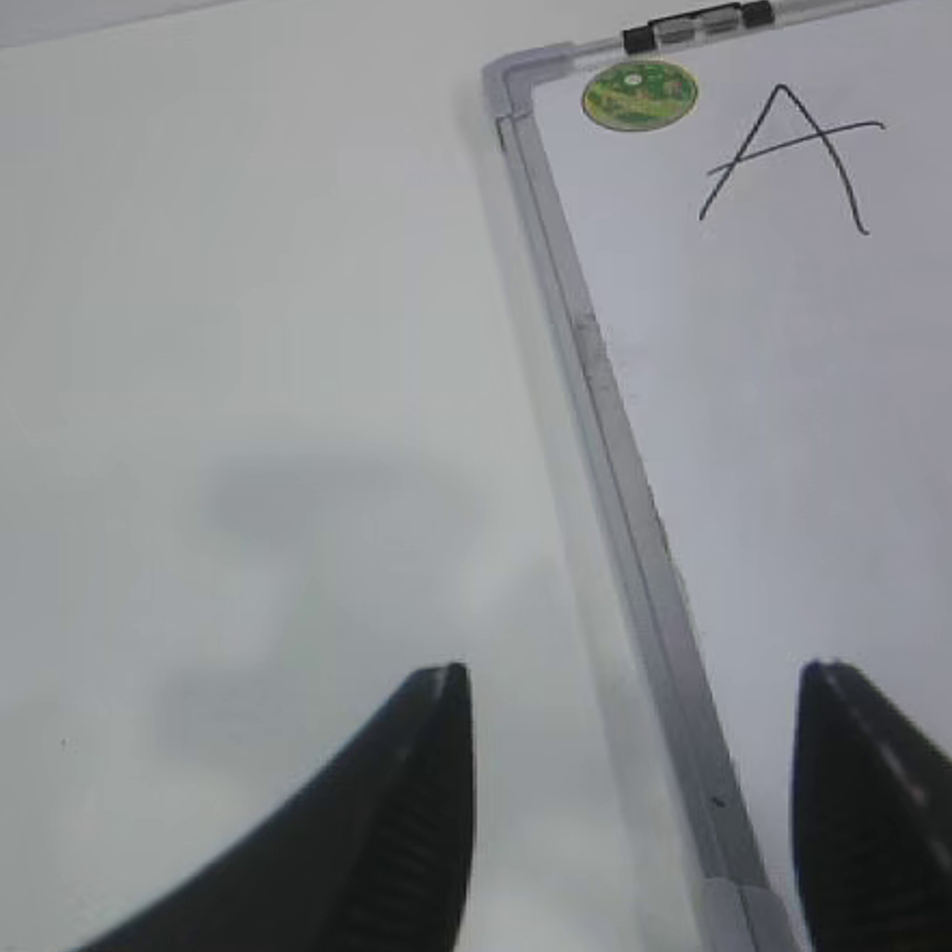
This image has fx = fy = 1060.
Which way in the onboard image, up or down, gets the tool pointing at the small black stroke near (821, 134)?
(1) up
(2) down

1

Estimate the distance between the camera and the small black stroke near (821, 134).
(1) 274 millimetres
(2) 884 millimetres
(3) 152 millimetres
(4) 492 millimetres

4

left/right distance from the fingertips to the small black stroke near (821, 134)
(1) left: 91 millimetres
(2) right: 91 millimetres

2

